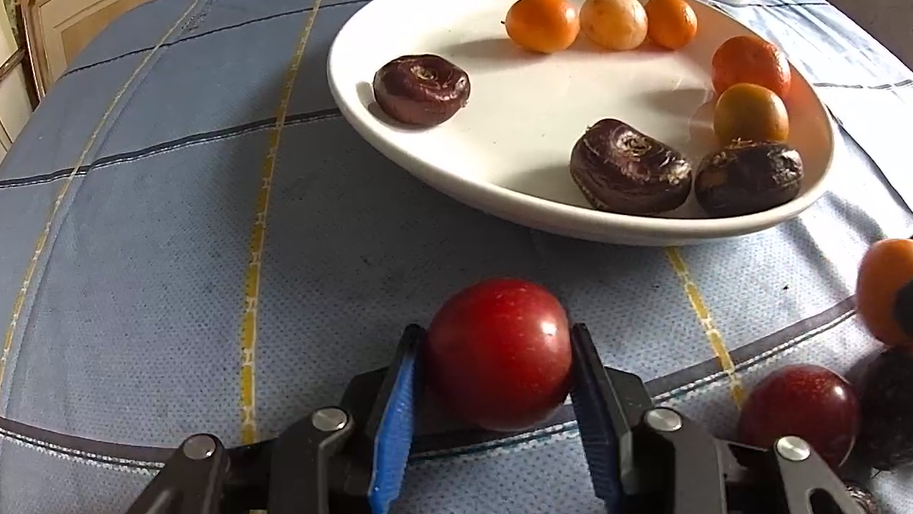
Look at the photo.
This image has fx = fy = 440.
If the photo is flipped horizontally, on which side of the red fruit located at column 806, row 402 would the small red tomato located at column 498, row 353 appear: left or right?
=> right
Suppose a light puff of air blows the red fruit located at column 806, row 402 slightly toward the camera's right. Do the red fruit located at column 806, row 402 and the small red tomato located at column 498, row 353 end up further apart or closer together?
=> further apart
